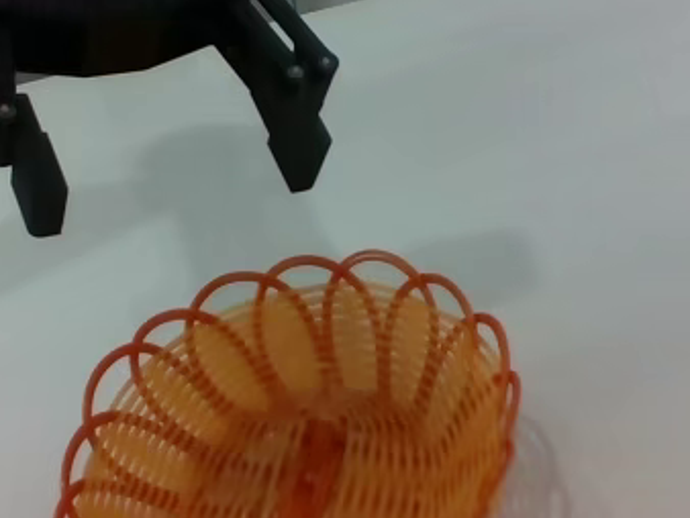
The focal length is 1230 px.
<question>What's the z-distance of the basket at <294, 488> from the camera in inches? Digits only.</question>
<answer>16.7</answer>
